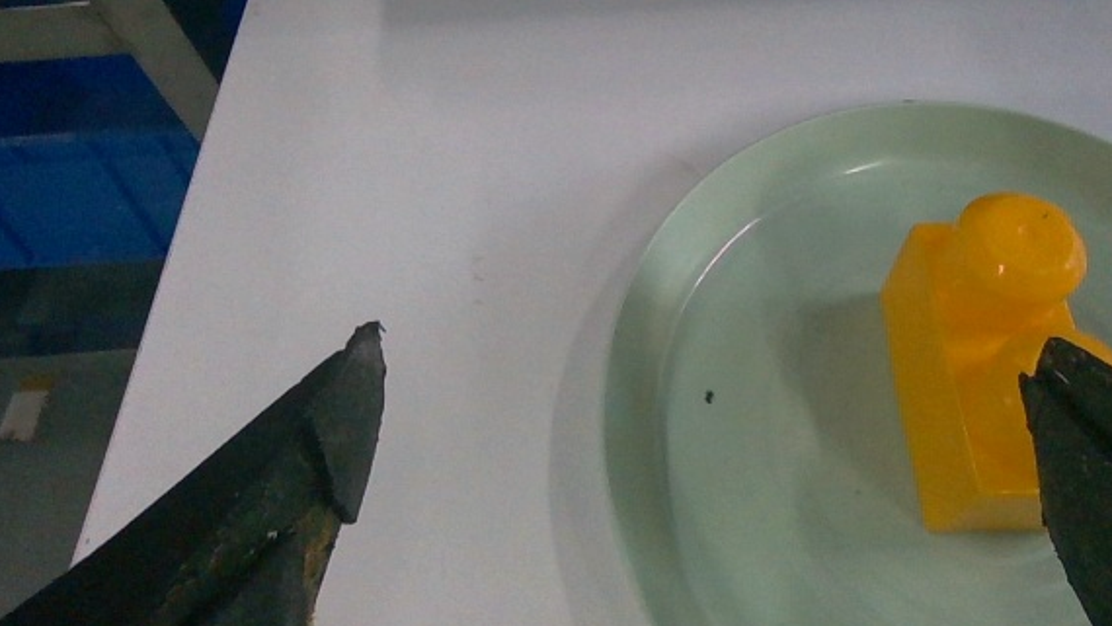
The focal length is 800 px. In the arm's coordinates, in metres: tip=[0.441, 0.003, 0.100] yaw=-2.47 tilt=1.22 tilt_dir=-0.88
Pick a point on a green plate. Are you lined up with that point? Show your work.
Green plate: at (660, 379)
Where the gripper would land if lowered straight down: (699, 577)
Gap right in the image ~ -0.007 m
Gap up in the image ~ 0.048 m
Image right, in the arm's axes = (cos(yaw), sin(yaw)) = (cos(-2.47), sin(-2.47)) = (-0.783, -0.622)
Image up, in the arm's axes = (-sin(yaw), cos(yaw)) = (0.622, -0.783)
Move = gap right * image right + gap up * image up = -0.007 * (-0.783, -0.622) + 0.048 * (0.622, -0.783) = (0.035, -0.033) m
Goal = tip + move = (0.441, 0.003) + (0.035, -0.033) = (0.476, -0.030) m
Distance to move = sqrt(0.035**2 + (-0.033)**2) = 0.048 m
Lined up (within 0.02 m)? 0.048 >= 0.02, so no
